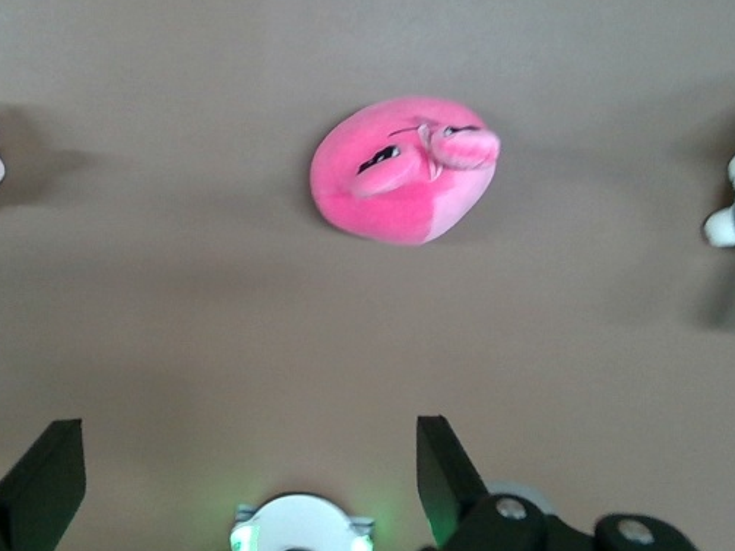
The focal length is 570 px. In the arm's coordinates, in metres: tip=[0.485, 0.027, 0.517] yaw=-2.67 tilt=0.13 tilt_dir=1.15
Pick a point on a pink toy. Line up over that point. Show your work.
Pink toy: pixel (406, 165)
Going straight down, the gripper lands at: (315, 193)
Error right in the picture ≈ 0.083 m
Error up in the picture ≈ 0.040 m
Picture right, in the arm's axes = (cos(yaw), sin(yaw)) = (cos(-2.67), sin(-2.67)) = (-0.891, -0.454)
Picture up, in the arm's axes = (-sin(yaw), cos(yaw)) = (0.454, -0.891)
Move = error right × picture right + error up × picture up = 0.083 × (-0.891, -0.454) + 0.040 × (0.454, -0.891) = (-0.056, -0.073) m
New position = tip + move = (0.485, 0.027) + (-0.056, -0.073) = (0.429, -0.046) m
Length of the move = √((-0.056)² + (-0.073)²) = 0.092 m
Lined up before moving (within 0.02 m)? 0.092 ≥ 0.02, so no
